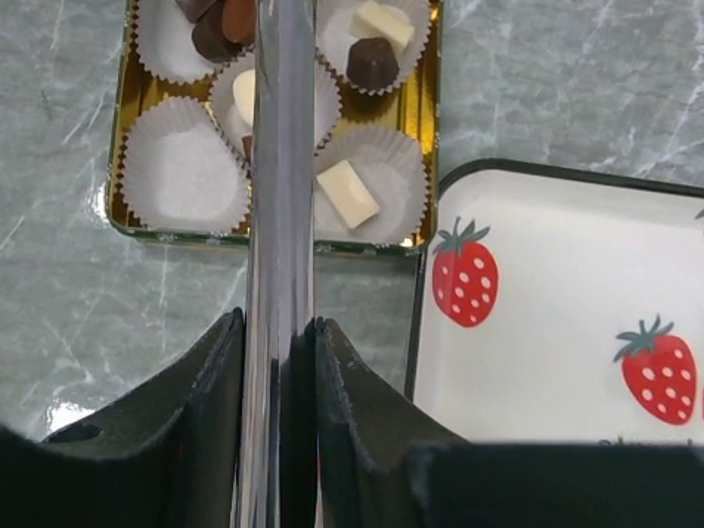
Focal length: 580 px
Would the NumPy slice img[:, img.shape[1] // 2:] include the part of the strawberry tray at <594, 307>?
yes
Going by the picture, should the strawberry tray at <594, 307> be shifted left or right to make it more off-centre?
right
